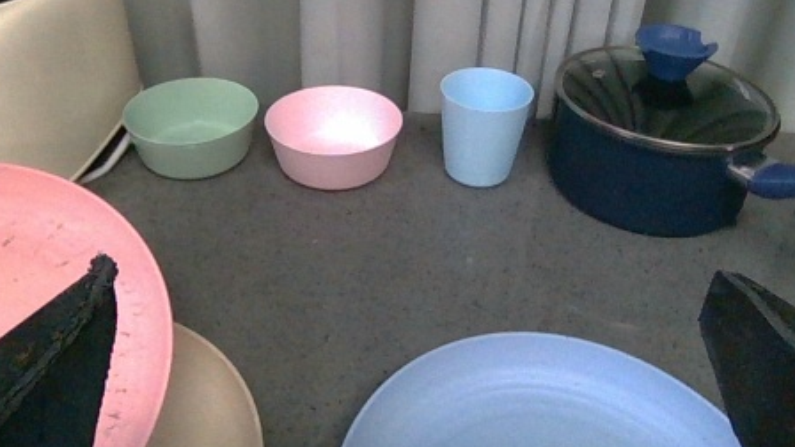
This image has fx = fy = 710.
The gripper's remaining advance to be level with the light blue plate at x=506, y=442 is 0.172 m.
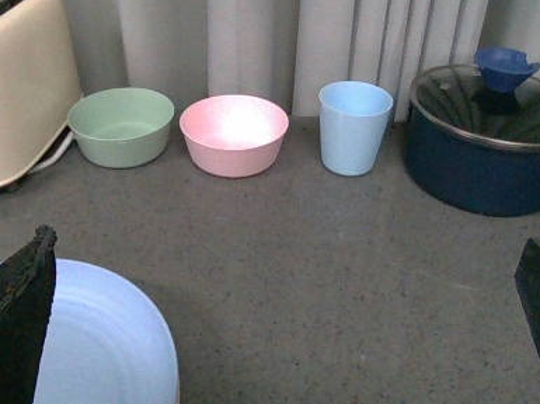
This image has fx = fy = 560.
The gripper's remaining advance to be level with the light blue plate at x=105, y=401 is 0.146 m.
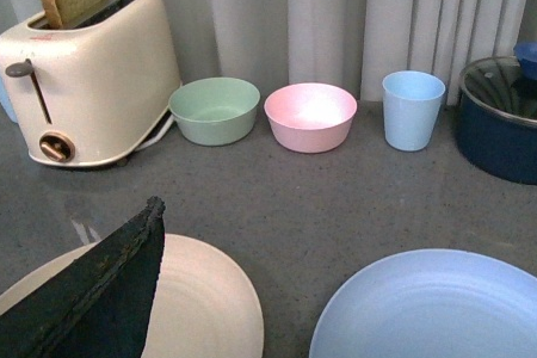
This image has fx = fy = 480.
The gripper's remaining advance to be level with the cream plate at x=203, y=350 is 0.143 m.
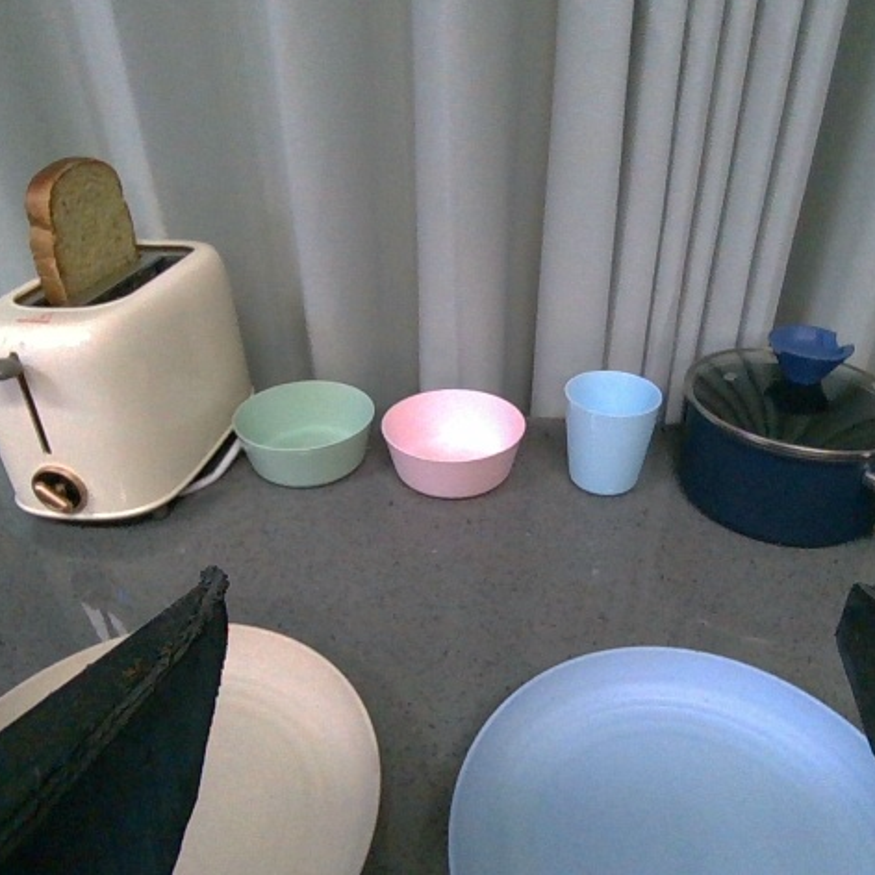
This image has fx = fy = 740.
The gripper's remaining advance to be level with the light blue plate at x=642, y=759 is 0.175 m.
